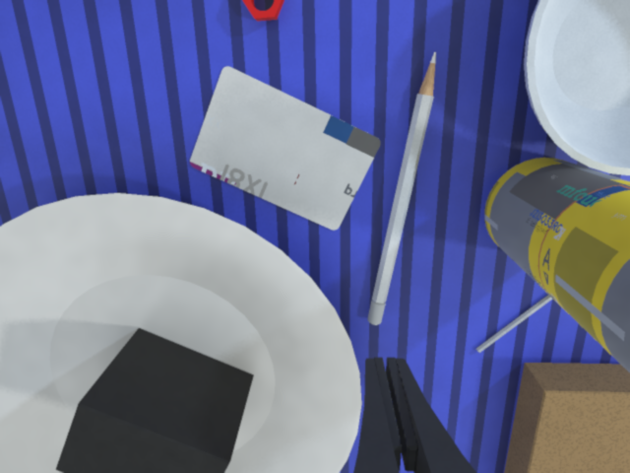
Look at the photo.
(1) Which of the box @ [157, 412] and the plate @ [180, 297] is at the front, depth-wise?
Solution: box
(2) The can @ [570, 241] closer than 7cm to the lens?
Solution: no
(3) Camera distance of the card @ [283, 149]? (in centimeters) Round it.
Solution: 22
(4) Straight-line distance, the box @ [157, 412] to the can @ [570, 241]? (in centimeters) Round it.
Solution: 19
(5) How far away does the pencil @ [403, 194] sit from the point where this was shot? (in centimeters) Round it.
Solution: 22
